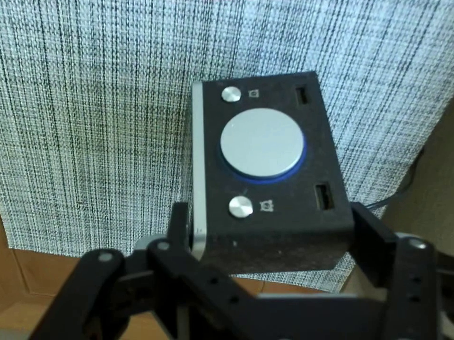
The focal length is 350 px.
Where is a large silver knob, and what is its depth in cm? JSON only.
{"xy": [262, 142], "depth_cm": 15.6}
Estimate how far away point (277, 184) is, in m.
0.150
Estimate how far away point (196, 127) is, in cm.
16.9
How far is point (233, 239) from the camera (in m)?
0.140
